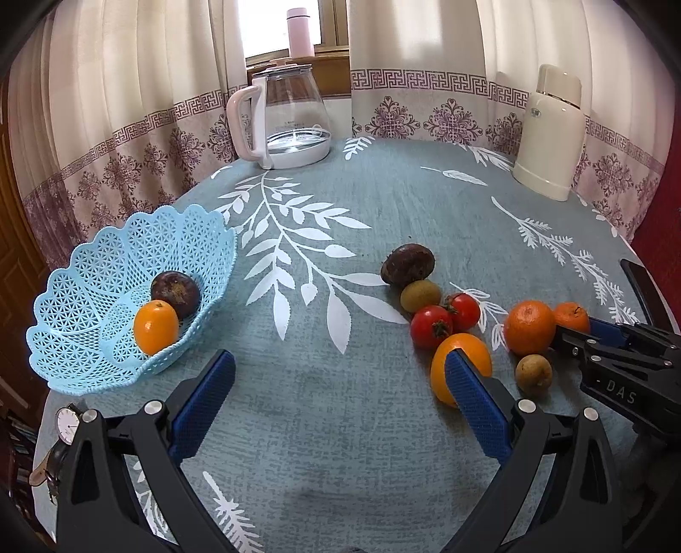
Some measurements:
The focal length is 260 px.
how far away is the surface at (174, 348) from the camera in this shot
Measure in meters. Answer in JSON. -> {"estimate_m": 0.113}
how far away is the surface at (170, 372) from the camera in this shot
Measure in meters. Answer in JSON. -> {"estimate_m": 0.153}
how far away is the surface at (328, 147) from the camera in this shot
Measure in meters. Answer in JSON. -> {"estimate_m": 0.461}
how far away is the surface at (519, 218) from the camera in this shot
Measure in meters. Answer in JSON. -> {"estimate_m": 0.275}
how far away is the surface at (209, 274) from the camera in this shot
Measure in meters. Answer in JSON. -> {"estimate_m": 0.212}
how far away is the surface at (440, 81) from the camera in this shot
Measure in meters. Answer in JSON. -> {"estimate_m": 0.453}
